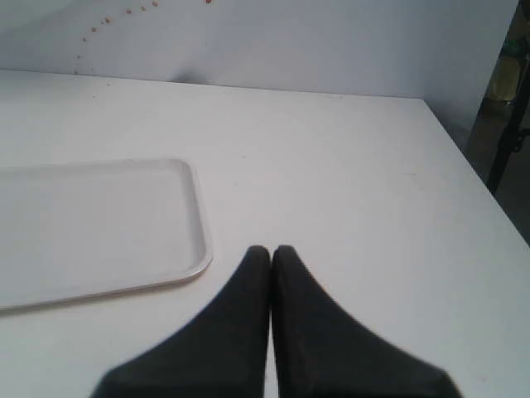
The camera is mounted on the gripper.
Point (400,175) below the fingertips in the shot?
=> No.
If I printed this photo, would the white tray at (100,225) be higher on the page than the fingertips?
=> Yes.
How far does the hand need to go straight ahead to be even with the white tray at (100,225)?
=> About 25.2 centimetres.
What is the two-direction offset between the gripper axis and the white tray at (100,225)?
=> Left 15.4 centimetres; down 10.0 centimetres.
